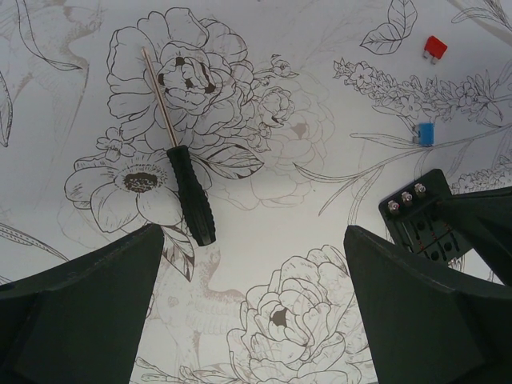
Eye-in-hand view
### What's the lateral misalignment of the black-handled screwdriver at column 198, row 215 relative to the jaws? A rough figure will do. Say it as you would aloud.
four centimetres left

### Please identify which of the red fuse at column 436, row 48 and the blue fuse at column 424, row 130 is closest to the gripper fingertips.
the blue fuse

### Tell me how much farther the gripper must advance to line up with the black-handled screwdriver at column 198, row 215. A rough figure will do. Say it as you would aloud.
five centimetres

